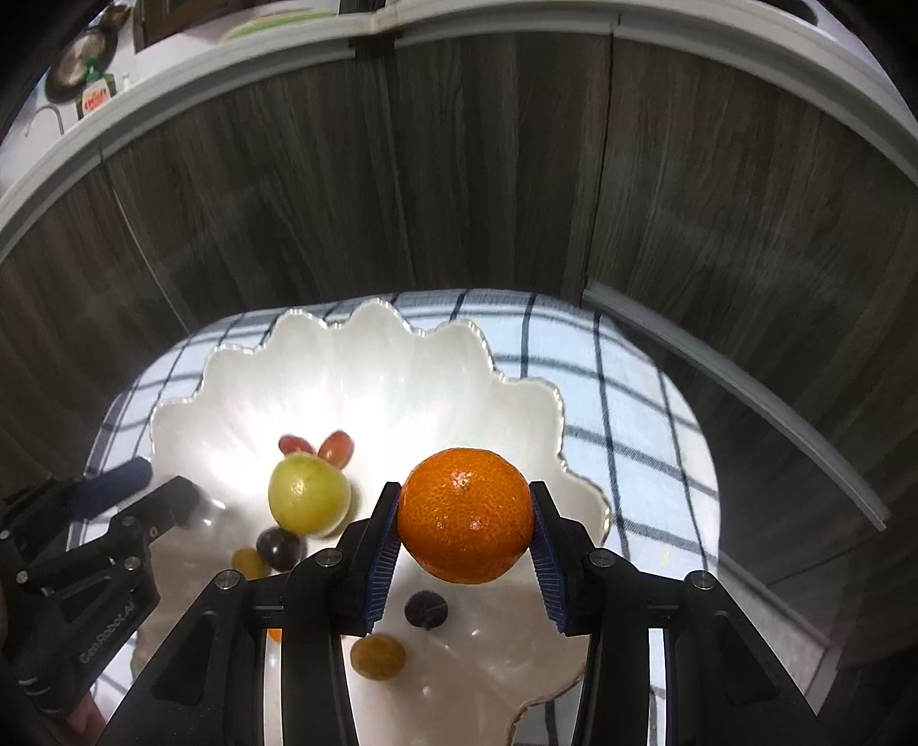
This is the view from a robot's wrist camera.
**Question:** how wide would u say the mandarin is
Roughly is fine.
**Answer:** 4 centimeters

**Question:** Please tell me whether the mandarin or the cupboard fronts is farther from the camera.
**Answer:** the cupboard fronts

